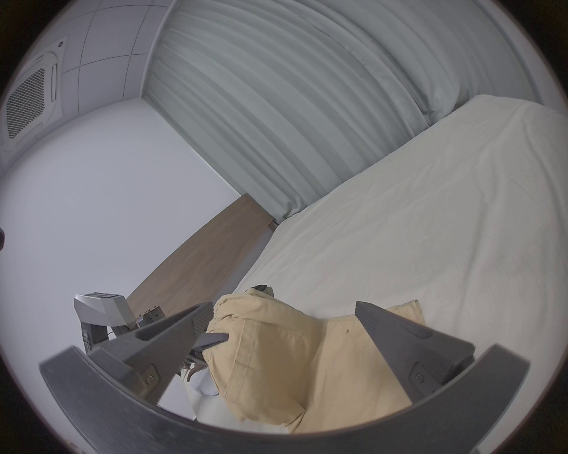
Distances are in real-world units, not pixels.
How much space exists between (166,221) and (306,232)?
1026mm

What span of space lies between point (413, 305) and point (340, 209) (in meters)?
0.632

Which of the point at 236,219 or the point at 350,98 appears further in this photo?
the point at 236,219

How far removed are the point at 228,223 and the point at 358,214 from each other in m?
1.018

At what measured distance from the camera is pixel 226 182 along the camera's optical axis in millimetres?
1505

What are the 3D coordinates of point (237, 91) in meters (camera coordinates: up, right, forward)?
(1.050, -0.359, 0.918)

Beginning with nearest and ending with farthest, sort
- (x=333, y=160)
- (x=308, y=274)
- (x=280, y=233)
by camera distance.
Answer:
(x=308, y=274) < (x=333, y=160) < (x=280, y=233)

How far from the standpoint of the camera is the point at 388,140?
0.809 m

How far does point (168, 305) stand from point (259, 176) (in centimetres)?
121.0

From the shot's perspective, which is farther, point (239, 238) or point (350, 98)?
point (239, 238)

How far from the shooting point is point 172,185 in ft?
3.699

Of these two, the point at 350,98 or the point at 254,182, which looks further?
the point at 254,182

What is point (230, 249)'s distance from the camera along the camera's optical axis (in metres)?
1.160

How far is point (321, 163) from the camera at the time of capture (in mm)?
1088

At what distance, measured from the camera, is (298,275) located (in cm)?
57.2

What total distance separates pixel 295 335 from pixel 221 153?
4.991 ft

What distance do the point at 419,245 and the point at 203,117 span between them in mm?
1727

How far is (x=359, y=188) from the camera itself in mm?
779

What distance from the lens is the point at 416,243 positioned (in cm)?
28.0

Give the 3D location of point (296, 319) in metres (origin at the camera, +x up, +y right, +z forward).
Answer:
(-0.160, 0.023, 0.243)

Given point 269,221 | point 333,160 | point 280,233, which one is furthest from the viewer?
point 269,221

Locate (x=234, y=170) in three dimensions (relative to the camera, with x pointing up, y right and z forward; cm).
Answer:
(54.2, -46.2, 137.1)

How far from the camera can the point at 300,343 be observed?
0.745ft
